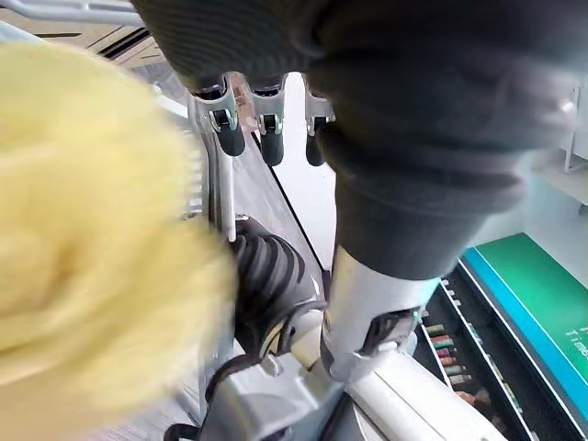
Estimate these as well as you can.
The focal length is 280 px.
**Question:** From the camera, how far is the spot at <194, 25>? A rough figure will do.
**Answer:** 6 centimetres

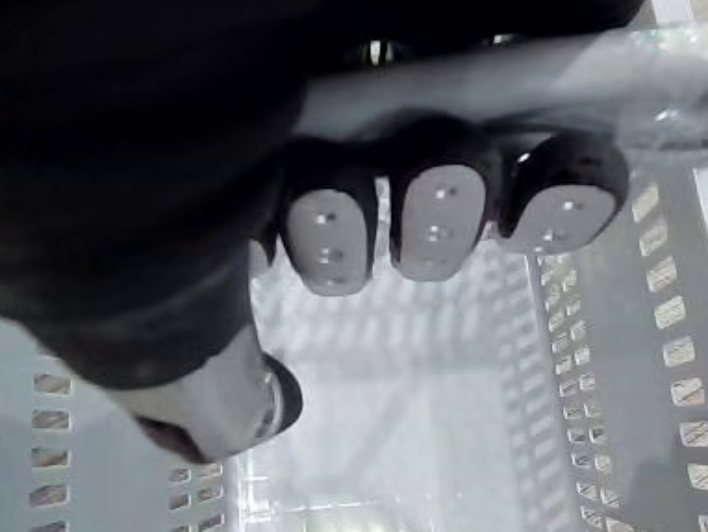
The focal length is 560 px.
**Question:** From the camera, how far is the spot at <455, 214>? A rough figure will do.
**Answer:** 9 centimetres

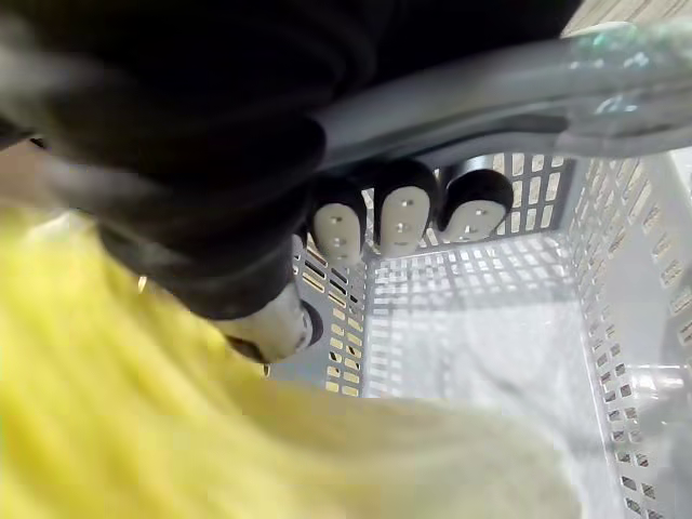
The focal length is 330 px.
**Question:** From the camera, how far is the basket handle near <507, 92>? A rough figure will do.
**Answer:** 7 centimetres

